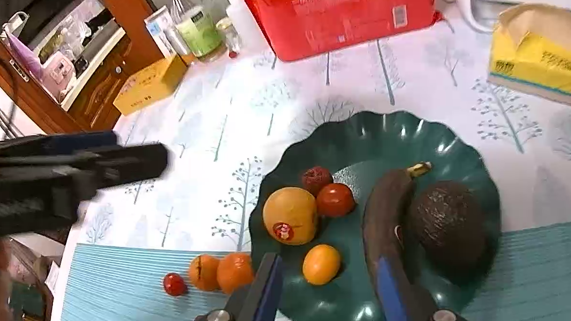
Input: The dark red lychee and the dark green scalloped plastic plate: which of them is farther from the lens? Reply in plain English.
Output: As for the dark red lychee and the dark green scalloped plastic plate, the farther away is the dark red lychee.
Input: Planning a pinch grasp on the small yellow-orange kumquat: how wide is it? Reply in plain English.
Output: The real width of the small yellow-orange kumquat is roughly 3.8 centimeters.
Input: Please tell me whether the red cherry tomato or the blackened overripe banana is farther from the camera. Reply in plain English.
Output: Of the red cherry tomato and the blackened overripe banana, the more remote from the camera is the red cherry tomato.
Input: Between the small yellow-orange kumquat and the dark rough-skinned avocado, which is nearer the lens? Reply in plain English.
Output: When the dark rough-skinned avocado and the small yellow-orange kumquat are compared by distance to the camera, the closer is the dark rough-skinned avocado.
